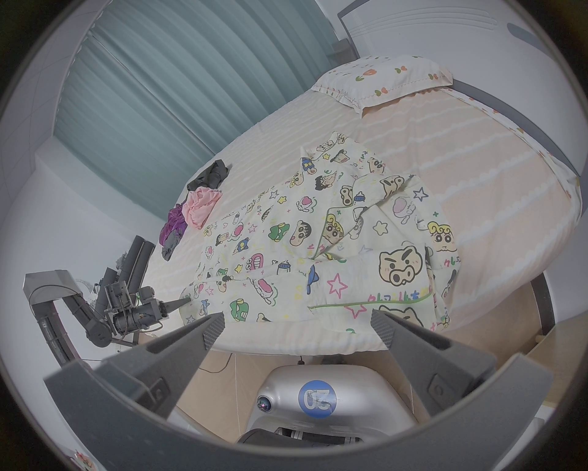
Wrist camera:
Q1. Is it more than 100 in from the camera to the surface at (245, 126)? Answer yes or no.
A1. no

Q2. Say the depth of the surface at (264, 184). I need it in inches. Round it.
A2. 19 in

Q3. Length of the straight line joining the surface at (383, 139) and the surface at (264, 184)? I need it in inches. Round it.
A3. 14 in

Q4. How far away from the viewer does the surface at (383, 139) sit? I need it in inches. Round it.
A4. 12 in

